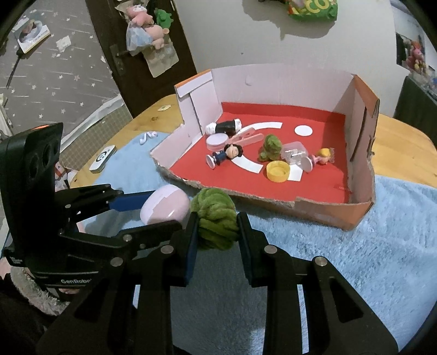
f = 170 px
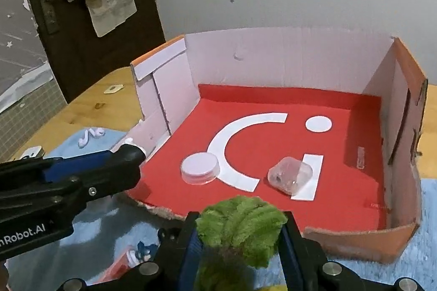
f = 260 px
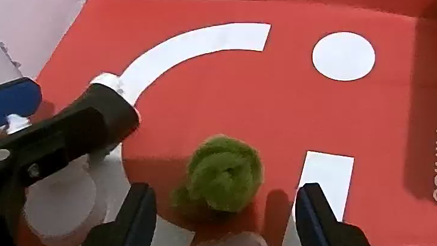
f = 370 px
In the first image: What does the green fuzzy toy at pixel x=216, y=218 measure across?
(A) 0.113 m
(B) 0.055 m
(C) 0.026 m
C
